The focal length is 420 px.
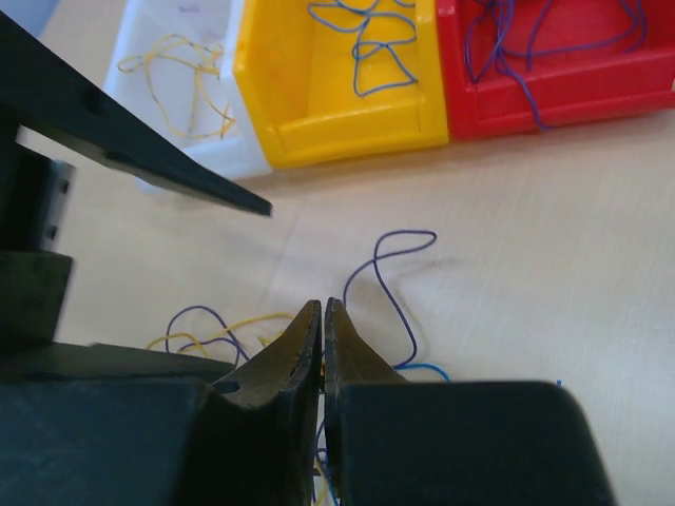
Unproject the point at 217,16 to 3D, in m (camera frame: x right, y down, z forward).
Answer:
(-0.108, -0.212, 0.365)

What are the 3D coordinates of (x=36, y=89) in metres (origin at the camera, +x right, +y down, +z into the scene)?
(-0.085, -0.047, 0.115)

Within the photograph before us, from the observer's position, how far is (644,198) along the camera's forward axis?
0.22 m

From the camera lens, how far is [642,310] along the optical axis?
0.20m

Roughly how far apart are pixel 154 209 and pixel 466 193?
0.859ft

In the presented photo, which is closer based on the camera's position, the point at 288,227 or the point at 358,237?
the point at 358,237

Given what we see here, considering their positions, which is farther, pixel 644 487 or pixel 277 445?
pixel 644 487

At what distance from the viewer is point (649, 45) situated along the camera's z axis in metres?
0.23

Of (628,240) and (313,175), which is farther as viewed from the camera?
(313,175)

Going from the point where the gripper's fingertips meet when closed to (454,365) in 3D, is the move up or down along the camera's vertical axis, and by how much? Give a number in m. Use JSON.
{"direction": "down", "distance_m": 0.041}

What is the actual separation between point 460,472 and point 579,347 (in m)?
0.21

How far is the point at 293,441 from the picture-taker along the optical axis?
0.06m

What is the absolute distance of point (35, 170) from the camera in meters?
0.17

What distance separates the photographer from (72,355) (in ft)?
0.51

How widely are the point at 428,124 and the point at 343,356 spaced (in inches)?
7.09

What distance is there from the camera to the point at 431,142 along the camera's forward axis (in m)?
0.24

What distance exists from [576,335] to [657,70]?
13.2cm

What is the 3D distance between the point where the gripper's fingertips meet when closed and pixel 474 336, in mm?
116

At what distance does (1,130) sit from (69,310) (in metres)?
0.28

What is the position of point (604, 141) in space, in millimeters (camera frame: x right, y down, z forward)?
(150, -64, 232)

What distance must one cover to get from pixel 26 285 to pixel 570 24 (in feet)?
1.06

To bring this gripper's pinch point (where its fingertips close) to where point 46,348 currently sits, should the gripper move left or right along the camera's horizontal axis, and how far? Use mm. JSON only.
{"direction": "left", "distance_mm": 108}

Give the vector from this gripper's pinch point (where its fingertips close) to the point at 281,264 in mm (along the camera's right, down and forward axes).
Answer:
(-36, -13, 145)

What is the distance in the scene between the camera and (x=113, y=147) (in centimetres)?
13.6

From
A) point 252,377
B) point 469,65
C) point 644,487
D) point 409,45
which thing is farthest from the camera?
point 409,45

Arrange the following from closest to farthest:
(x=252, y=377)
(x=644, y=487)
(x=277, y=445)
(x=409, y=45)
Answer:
(x=277, y=445), (x=252, y=377), (x=644, y=487), (x=409, y=45)

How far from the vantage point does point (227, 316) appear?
299 mm
